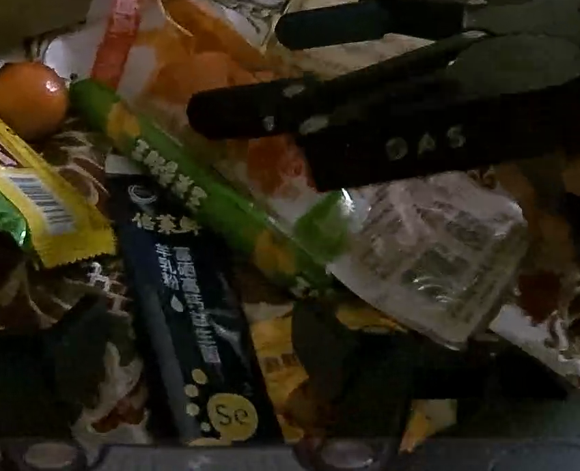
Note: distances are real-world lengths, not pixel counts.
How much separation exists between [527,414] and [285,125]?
11.1 centimetres

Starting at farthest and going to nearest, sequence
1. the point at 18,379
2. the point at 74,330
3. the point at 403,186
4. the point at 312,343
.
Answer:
the point at 403,186 > the point at 312,343 > the point at 74,330 > the point at 18,379

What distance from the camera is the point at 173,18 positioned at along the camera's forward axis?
0.196 meters

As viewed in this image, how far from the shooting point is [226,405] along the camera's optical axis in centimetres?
14.9

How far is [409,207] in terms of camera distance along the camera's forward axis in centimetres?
22.2

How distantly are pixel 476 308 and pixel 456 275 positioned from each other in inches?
0.71

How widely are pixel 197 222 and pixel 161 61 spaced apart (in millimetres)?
68

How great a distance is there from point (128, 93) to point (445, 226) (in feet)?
0.487

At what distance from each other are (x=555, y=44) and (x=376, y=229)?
10.5cm

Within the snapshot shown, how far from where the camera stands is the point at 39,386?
73mm

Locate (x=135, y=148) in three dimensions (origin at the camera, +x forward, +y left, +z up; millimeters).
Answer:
(193, 61, 34)

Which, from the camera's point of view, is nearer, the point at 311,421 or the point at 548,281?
the point at 311,421

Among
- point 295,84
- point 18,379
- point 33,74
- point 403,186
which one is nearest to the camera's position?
point 18,379

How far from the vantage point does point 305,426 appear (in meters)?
0.159

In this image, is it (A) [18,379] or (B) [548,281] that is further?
(B) [548,281]

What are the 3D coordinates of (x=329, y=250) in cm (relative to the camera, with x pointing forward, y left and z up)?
(19.5, -1.5, -0.6)

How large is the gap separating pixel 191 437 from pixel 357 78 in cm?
11.2

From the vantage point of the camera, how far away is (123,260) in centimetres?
17.0

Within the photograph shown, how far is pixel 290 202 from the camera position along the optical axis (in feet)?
0.641

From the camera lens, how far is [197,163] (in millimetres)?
192

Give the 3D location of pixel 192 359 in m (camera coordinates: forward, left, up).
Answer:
(0.152, 0.029, -0.039)

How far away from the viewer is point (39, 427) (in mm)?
63

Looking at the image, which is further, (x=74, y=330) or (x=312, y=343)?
(x=312, y=343)
